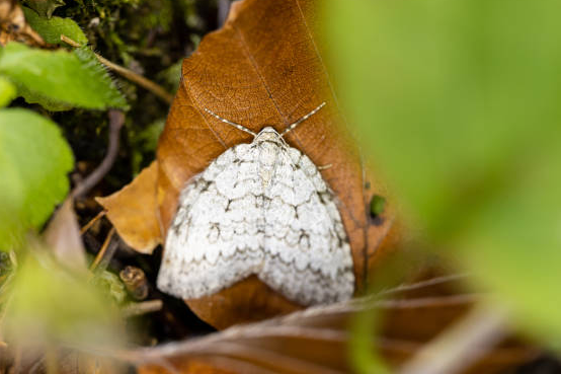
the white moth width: 2.5 cm.
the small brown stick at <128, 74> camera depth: 9.2 cm.
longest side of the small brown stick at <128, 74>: 2.0 cm.
